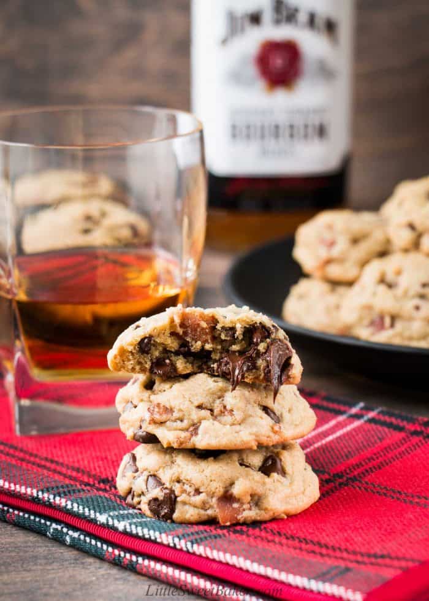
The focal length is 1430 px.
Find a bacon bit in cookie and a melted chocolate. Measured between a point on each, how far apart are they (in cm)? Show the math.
Bacon bit in cookie: pixel (198, 328), depth ≈ 48.3 cm
Melted chocolate: pixel (249, 359), depth ≈ 48.5 cm
Difference across the image ≈ 2.0 cm
Depth difference = 48.5 - 48.3 = 0.2 cm
Distance = √(difference across the image² + depth difference²) = √(2.0² + 0.2²) = 2.0 cm
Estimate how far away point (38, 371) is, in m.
0.594
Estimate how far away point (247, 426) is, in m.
0.483
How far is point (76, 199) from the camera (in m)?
0.618
